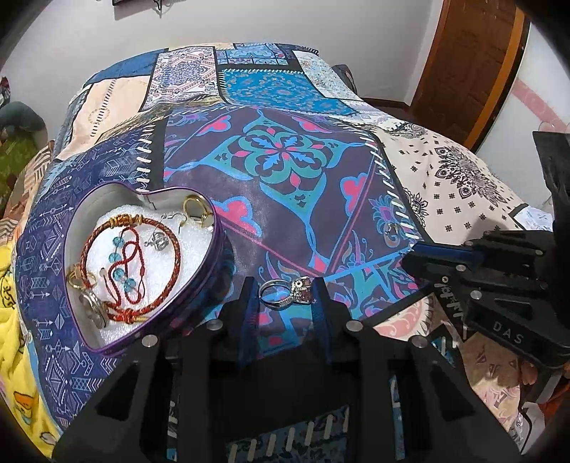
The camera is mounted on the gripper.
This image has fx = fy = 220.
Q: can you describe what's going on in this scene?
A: a dark gripper is reaching over a surface covered in a colorful patchwork-style cloth, with a small shiny piece at its tips. to the left is an open container with a white inside holding bracelets and other bits of jewelry. another black device sits at the right edge, and there's some wooden furniture in the background.
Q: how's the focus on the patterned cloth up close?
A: pretty sharp and detailed
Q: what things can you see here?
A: there's a patterned cloth, an open container of jewelry, a dark gripper, a small shiny piece, a black device on the right and some furniture behind.
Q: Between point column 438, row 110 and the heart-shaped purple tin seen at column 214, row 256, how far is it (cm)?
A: 209.4
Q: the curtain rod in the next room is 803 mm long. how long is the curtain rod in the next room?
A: the curtain rod is 803 mm long.
